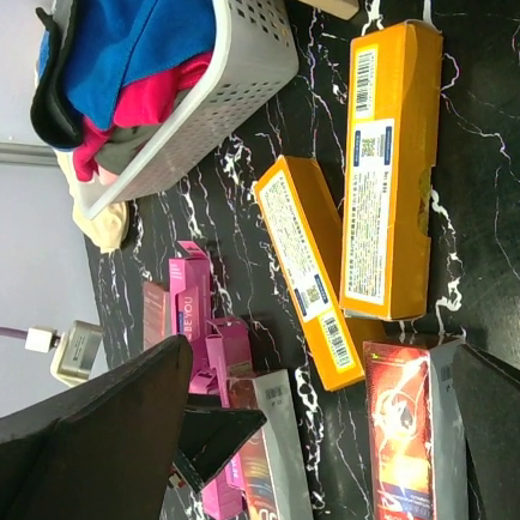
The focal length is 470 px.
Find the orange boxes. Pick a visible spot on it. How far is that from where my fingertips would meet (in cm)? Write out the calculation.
Where the fingertips would meet: pixel (316, 352), depth ≈ 14.9 cm
Orange boxes: pixel (387, 167), depth ≈ 30.1 cm
Forward = object depth − fingertip depth = 30.1 − 14.9 = 15.2 cm
Right of the fingertips ≈ 4.4 cm
Down from the fingertips ≈ -9.9 cm
Distance = √(forward² + right² + down²) = √(15.2² + 4.4² + (-9.9)²) = 18.7 cm
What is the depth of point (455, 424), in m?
0.309
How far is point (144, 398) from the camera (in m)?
0.113
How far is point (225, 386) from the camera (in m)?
0.465
